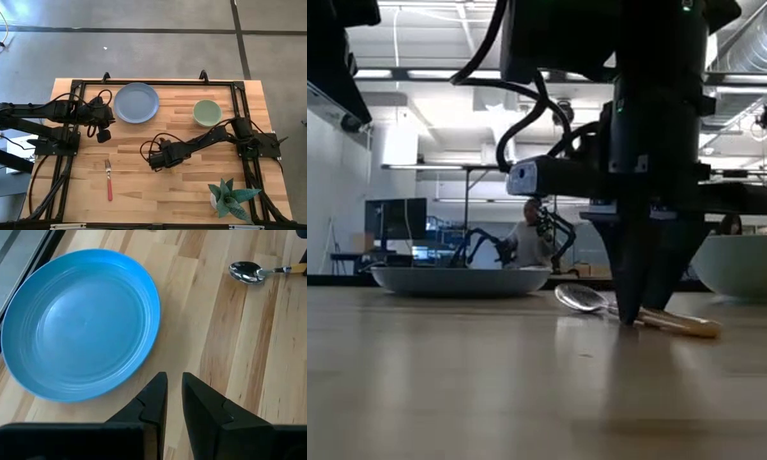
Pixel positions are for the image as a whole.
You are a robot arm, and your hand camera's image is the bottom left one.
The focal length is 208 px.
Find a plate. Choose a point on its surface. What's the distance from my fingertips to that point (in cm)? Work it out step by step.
Where the fingertips would meet: pixel (177, 383), depth ~ 11.0 cm
Plate: pixel (81, 332), depth ~ 33.0 cm
Forward = object depth - fingertip depth = 33.0 - 11.0 = 22.0 cm
Right of the fingertips ~ -13.4 cm
Down from the fingertips ~ -4.1 cm
Distance = sqrt(forward**2 + right**2 + down**2) = sqrt(22.0**2 + (-13.4)**2 + (-4.1)**2) = 26.1 cm
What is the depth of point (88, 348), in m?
0.32
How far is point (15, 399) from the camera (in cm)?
31.2
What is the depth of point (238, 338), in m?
0.30
